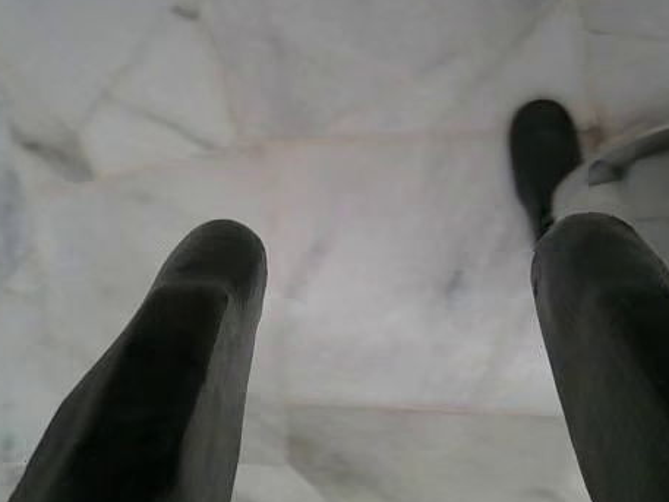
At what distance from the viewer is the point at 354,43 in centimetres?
59.6

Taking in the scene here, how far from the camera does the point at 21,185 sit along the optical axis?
2.370ft

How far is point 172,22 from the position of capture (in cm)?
63.2

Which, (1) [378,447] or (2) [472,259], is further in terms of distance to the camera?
(1) [378,447]

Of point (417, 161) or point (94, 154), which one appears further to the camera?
point (94, 154)

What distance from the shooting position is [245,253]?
9.7 cm

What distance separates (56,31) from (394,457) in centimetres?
61.4

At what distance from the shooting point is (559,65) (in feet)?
1.84

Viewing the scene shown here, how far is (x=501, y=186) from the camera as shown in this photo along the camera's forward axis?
599 millimetres

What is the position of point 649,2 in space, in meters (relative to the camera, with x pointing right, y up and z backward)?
(0.295, 0.233, -0.534)

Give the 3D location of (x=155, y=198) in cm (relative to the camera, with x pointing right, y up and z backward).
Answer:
(-20.3, 6.1, -68.4)

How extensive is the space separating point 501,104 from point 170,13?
0.36m

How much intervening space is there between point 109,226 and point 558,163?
506 mm

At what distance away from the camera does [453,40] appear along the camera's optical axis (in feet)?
1.89

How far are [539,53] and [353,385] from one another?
405mm

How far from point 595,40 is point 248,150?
0.37 meters

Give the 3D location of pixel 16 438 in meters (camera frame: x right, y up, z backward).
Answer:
(-0.430, -0.253, -0.831)

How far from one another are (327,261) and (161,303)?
1.908ft

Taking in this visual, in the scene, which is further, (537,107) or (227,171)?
(227,171)

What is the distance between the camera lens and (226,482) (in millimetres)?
80

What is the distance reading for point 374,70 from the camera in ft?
1.96
